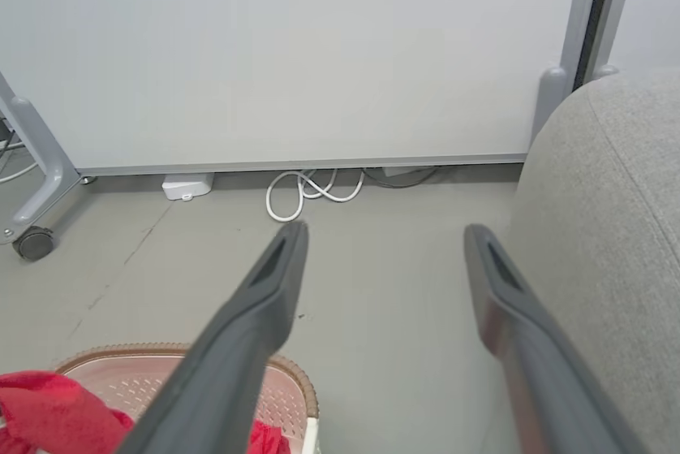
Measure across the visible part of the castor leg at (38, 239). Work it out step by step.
Real size ≈ 6.8 cm
Opposite edges: (20, 257), (50, 230)
Apparent size = √((50 - 20)² + (257 - 230)²) = 40 px
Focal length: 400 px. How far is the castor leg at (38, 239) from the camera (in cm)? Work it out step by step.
Depth = focal length × real size / apparent size = 400 × 6.8 / 40 = 68.0 cm
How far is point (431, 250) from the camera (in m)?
0.673
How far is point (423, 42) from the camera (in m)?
0.610
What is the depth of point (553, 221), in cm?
32.5
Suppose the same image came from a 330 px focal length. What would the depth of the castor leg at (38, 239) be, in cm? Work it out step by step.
Depth = focal length × real size / apparent size = 330 × 6.8 / 40 = 56.1 cm
